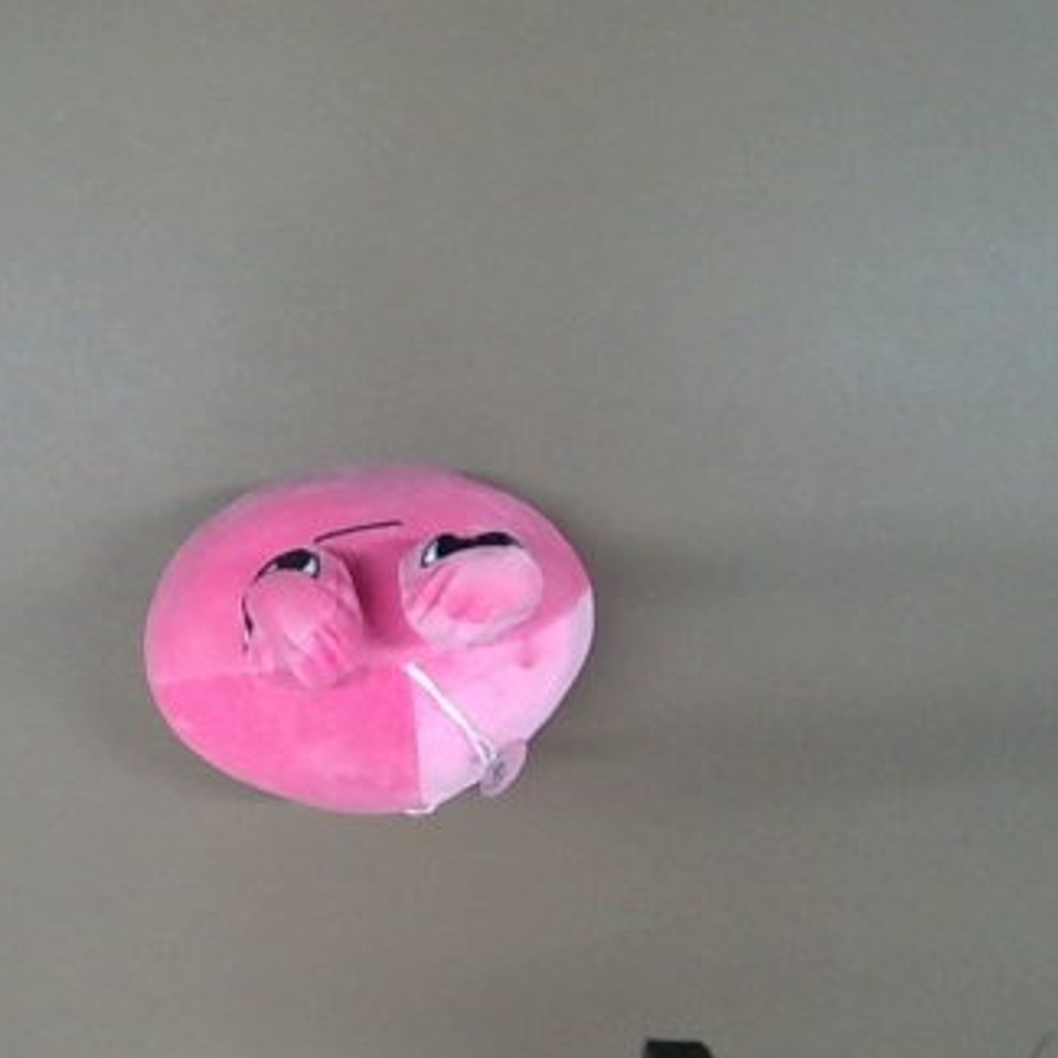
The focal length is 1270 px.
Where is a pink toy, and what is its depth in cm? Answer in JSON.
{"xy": [370, 631], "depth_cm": 47.6}
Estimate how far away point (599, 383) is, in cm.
60.7
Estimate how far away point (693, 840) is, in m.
0.641
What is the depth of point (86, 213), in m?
0.593
